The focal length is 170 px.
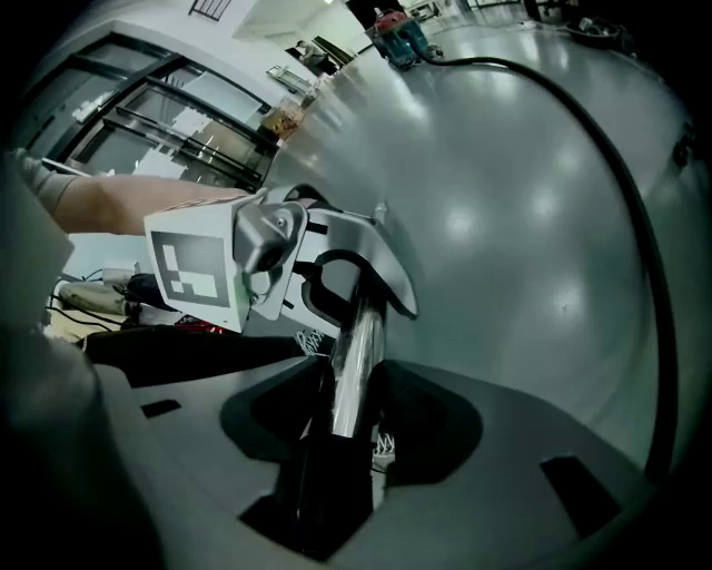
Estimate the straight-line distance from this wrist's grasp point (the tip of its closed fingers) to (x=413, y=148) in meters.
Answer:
0.73

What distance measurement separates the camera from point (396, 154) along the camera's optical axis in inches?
22.48

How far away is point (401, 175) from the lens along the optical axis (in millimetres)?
532

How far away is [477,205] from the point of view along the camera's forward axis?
0.35 m

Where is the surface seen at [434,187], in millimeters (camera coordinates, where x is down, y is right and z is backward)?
(-277, 248, -440)

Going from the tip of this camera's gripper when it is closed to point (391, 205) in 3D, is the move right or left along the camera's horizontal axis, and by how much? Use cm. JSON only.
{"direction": "right", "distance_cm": 13.9}

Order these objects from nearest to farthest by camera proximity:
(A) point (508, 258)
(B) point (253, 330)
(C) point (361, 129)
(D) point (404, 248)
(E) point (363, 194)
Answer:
(A) point (508, 258) → (D) point (404, 248) → (E) point (363, 194) → (C) point (361, 129) → (B) point (253, 330)

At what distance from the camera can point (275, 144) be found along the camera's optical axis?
2176 millimetres

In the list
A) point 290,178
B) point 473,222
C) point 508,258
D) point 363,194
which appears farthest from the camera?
point 290,178

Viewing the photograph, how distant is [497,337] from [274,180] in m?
2.24

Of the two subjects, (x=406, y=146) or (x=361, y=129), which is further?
(x=361, y=129)

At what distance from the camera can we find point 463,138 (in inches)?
15.61

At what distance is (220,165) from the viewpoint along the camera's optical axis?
5.181 ft

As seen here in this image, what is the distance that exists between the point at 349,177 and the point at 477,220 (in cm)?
60.3

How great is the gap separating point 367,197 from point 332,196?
0.810ft

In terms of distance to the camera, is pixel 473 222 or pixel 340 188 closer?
pixel 473 222

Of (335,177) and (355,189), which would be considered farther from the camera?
(335,177)

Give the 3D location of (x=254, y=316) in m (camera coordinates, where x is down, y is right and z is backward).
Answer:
(0.249, -0.657, -1.037)

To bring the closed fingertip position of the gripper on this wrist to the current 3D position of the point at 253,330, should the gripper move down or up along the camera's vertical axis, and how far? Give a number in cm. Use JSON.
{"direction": "down", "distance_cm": 28.5}

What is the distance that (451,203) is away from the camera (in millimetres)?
400

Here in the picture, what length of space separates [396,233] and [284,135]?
306.0cm

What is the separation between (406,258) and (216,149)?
2.71m

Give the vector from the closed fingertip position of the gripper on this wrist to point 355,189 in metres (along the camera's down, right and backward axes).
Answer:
(-0.441, 0.024, -0.572)

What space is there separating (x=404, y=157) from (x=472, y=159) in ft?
0.83

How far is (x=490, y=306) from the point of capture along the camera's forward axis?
29.6cm

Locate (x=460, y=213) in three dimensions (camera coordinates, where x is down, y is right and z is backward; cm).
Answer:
(-17.3, 28.2, -37.9)

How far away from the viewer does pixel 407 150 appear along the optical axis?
21.10 inches
